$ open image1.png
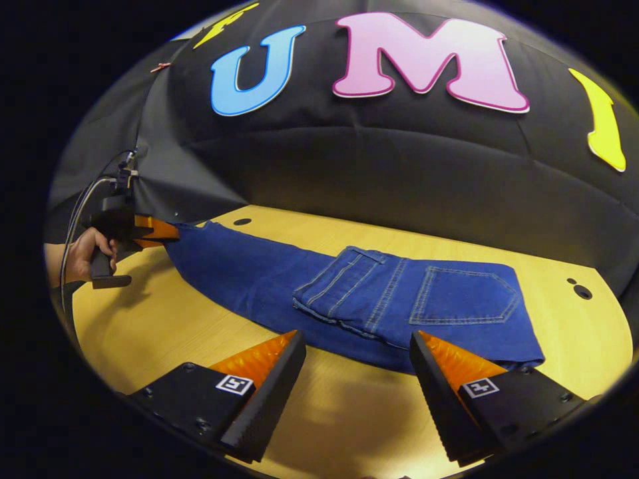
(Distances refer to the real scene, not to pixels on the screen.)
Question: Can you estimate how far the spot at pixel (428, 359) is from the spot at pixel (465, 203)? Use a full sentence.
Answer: As the crow flies, the spot at pixel (465, 203) to the spot at pixel (428, 359) is 368 mm.

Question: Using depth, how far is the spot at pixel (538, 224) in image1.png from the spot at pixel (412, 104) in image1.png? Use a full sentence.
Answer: The 3D distance between the spot at pixel (538, 224) in image1.png and the spot at pixel (412, 104) in image1.png comes to 369 mm.

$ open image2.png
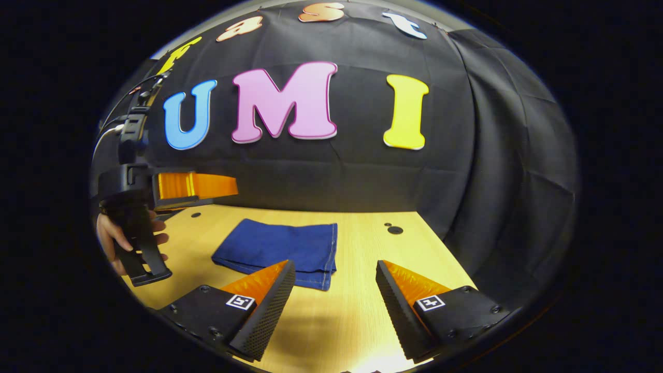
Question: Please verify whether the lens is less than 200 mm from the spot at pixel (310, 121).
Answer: No.

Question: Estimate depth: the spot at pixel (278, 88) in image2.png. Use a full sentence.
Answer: From where the picture was taken, the spot at pixel (278, 88) in image2.png is about 418 mm away.

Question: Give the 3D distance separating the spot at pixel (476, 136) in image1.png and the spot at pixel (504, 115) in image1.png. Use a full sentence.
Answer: The spot at pixel (504, 115) in image1.png lies at a distance from the spot at pixel (476, 136) in image1.png of about 79 mm.

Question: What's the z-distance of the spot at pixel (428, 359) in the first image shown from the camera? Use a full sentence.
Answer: The spot at pixel (428, 359) in the first image shown appears at a camera distance of 92 mm.

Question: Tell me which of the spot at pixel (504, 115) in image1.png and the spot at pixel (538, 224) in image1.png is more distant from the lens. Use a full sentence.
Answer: For the spot at pixel (504, 115) in image1.png versus the spot at pixel (538, 224) in image1.png, the deeper object is the spot at pixel (538, 224) in image1.png.

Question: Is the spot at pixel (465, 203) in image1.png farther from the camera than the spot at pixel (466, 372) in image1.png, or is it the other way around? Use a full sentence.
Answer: Seen from the camera, of the spot at pixel (465, 203) in image1.png and the spot at pixel (466, 372) in image1.png the further one is the spot at pixel (465, 203) in image1.png.

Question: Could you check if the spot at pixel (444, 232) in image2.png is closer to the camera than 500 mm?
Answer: No.

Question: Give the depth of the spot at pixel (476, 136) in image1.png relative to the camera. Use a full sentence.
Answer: The spot at pixel (476, 136) in image1.png has a depth from the camera of 250 mm.

